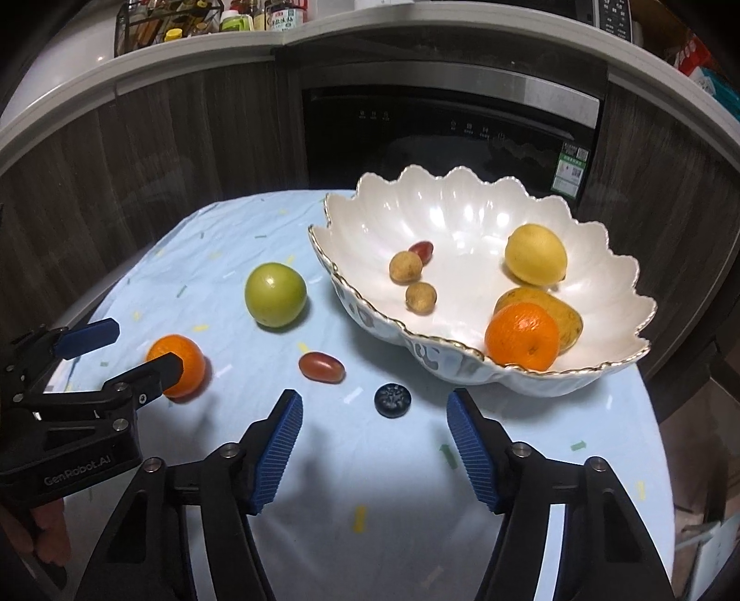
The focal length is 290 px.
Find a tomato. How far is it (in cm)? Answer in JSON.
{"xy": [321, 366], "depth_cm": 17.8}
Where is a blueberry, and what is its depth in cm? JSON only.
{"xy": [392, 400], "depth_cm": 16.3}
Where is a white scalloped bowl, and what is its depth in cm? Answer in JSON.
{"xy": [467, 217], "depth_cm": 29.8}
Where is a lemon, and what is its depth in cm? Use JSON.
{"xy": [535, 253], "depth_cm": 21.3}
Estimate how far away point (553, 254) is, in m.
0.208
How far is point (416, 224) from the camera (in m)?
0.293
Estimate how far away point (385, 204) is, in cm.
27.7
